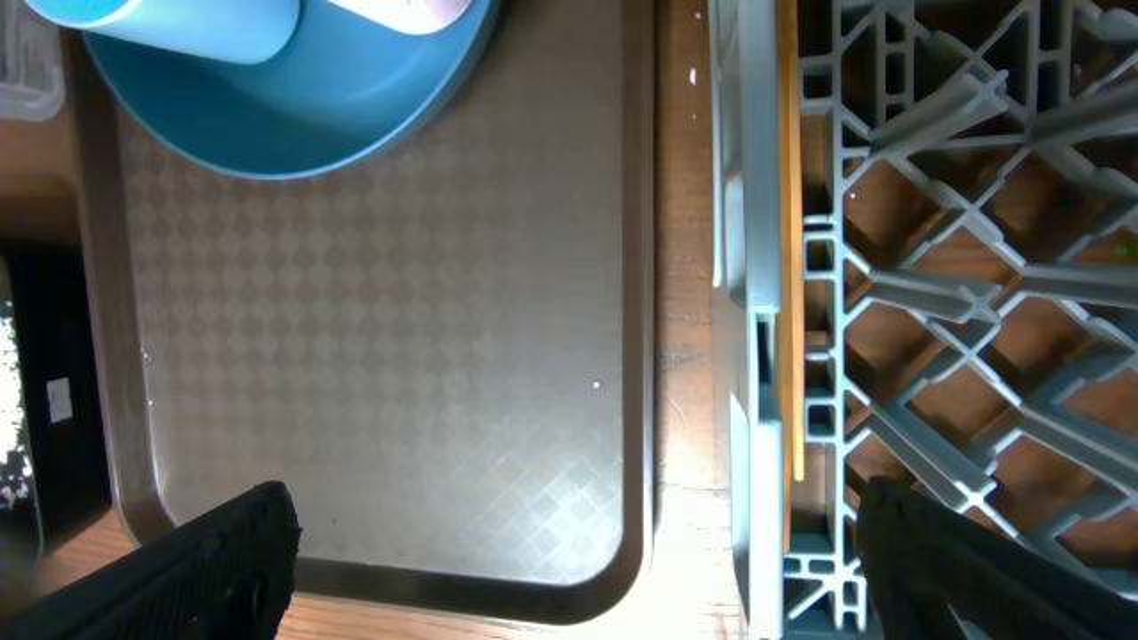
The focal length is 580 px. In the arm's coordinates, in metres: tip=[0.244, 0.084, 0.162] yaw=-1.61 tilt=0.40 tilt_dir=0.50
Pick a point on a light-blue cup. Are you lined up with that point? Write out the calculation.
Light-blue cup: pixel (219, 29)
Spot straight below the gripper: (644, 364)
Offset right in the image ≈ -0.175 m
Offset up in the image ≈ 0.141 m
Image right, in the arm's axes = (cos(yaw), sin(yaw)) = (cos(-1.61), sin(-1.61)) = (-0.039, -0.999)
Image up, in the arm's axes = (-sin(yaw), cos(yaw)) = (0.999, -0.039)
Move = offset right * image right + offset up * image up = -0.175 * (-0.039, -0.999) + 0.141 * (0.999, -0.039) = (0.148, 0.169) m
Target = tip + move = (0.244, 0.084) + (0.148, 0.169) = (0.392, 0.253) m
Distance to move = sqrt(0.148^2 + 0.169^2) = 0.225 m
Lined up (within 0.02 m)? 0.225 >= 0.02, so no
